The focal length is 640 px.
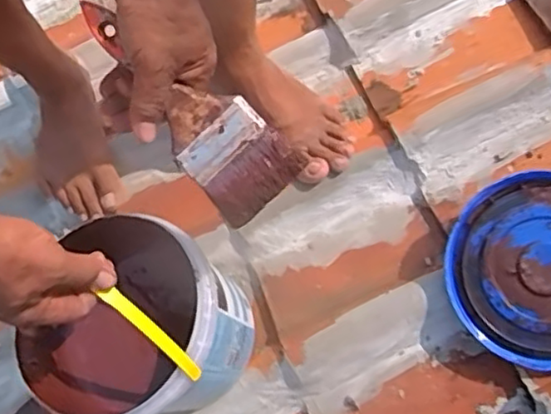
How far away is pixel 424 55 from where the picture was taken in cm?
82.4

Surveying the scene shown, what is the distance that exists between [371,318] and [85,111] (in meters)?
0.469

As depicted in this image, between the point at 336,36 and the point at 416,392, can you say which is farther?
the point at 336,36

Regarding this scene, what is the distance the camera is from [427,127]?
2.530ft

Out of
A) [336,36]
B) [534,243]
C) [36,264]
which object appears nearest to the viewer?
[36,264]

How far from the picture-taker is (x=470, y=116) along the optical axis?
2.489 ft

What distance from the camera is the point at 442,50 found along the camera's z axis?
32.34 inches

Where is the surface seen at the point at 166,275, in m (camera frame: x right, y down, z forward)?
(-0.118, 0.074, 0.706)

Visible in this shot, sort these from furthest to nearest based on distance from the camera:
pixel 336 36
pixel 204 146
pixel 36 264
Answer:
pixel 336 36, pixel 204 146, pixel 36 264

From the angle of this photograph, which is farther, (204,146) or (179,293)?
(179,293)

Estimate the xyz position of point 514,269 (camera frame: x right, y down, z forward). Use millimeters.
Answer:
(259, 68, 684)

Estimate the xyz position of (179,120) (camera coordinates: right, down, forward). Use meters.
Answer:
(-0.076, -0.068, 0.506)

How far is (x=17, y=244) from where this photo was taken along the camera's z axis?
455 mm

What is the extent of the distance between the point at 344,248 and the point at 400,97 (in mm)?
208

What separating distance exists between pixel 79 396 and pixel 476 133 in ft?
1.763

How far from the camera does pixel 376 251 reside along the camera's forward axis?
0.785 m

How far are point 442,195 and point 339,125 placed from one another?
160mm

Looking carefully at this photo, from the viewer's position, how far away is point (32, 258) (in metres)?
0.459

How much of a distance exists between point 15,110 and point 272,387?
60.4 centimetres

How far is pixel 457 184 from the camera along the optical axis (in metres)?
0.764

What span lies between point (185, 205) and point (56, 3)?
414 millimetres

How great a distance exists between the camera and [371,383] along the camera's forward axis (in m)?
0.746

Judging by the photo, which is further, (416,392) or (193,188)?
(193,188)
